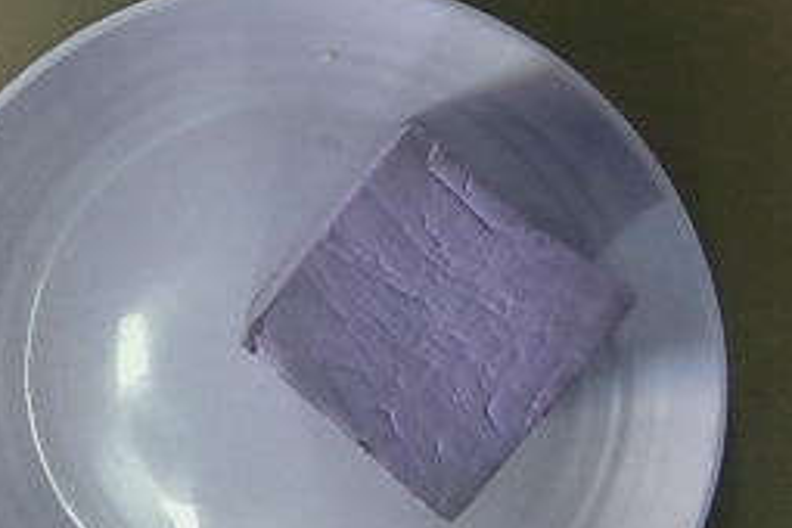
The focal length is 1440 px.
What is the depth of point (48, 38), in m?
0.36
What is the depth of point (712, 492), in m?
0.33
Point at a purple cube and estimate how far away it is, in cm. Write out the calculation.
Position in the image: (436, 324)
Edge pixels: (328, 226), (545, 413)
Apparent span = √((545 − 328)² + (413 − 226)²) = 286 px
Actual span ≈ 5.8 cm
Depth = focal length × actual span ÷ apparent span = 1440 × 5.8 ÷ 286 = 29.2 cm
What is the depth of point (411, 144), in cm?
29.0
